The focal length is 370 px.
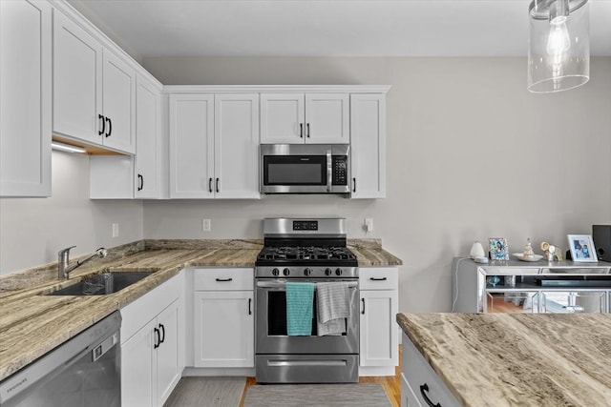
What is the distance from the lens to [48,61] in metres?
1.68

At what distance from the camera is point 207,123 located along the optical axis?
3.19 meters

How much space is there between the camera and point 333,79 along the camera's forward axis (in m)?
3.49

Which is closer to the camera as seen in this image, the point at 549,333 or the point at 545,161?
the point at 549,333

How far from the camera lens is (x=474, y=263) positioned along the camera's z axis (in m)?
3.17

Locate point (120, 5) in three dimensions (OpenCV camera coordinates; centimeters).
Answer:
(-126, -136, 255)

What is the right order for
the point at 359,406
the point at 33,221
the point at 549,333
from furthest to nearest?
the point at 359,406 → the point at 33,221 → the point at 549,333

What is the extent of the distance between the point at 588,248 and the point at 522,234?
1.65ft

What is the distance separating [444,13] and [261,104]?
5.08 ft

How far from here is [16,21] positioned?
4.85ft

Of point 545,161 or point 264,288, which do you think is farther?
point 545,161

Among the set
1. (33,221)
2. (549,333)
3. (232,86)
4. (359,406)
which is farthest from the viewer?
(232,86)

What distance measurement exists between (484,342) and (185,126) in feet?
9.17

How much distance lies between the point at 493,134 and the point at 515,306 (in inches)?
61.2

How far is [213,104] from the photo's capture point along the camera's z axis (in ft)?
10.4

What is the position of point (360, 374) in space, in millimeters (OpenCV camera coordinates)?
(426, 1326, 2904)

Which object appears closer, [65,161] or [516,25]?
[65,161]

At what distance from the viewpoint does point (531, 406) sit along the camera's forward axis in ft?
2.56

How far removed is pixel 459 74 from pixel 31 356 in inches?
145

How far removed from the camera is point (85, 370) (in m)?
1.42

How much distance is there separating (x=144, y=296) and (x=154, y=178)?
1.31 meters

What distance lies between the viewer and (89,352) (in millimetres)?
1444

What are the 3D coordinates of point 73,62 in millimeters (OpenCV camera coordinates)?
(-1172, -715, 1894)
